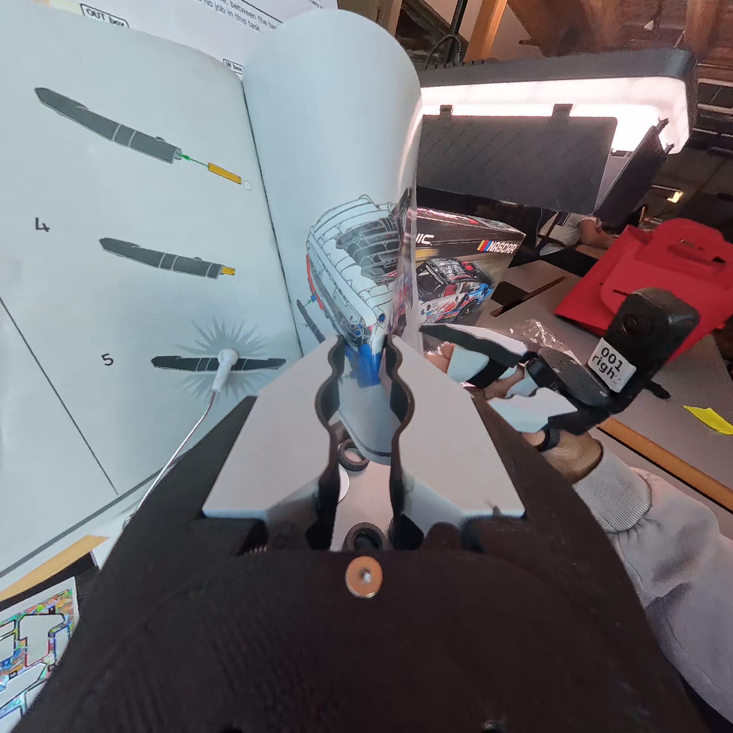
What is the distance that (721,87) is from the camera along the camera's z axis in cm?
463.6

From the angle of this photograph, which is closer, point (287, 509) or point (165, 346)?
point (287, 509)

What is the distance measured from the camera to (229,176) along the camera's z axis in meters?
0.162

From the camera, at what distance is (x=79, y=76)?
4.59 inches

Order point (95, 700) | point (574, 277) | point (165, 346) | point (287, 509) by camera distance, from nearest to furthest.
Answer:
point (95, 700) < point (287, 509) < point (165, 346) < point (574, 277)

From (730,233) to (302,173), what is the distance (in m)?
7.557

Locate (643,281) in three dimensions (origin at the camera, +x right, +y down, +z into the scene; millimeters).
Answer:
(686, -209, 762)

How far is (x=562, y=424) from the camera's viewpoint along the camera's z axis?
21.9cm

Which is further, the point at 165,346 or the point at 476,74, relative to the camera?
the point at 476,74

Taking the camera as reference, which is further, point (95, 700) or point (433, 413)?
point (433, 413)

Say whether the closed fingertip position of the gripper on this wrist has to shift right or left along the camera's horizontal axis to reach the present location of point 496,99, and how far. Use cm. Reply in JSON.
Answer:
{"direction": "right", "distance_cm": 12.7}

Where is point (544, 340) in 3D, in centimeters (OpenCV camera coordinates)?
(36.8, -5.4, 63.7)

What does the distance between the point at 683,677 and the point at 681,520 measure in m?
0.149

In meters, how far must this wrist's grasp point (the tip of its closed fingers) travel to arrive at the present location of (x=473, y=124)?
0.316

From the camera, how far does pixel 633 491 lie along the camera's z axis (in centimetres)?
30.6

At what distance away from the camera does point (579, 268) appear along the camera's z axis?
91.51 inches

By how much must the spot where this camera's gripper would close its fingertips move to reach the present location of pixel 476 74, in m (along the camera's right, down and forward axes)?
(0.108, -0.273, 0.150)

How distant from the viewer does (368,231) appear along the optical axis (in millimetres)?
132

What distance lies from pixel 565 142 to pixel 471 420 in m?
0.324

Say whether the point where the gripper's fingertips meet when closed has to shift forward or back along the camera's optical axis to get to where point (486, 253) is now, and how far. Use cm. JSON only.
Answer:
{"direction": "forward", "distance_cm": 37.0}

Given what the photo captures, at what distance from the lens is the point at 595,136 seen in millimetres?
262

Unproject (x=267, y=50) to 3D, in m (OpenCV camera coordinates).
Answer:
(-0.045, -0.145, 0.141)

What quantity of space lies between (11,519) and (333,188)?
181 millimetres

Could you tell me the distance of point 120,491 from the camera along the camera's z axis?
142 millimetres

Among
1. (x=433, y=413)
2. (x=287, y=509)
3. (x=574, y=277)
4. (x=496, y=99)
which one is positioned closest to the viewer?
(x=287, y=509)

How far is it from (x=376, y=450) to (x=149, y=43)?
20.6 cm

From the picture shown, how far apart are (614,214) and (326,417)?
397mm
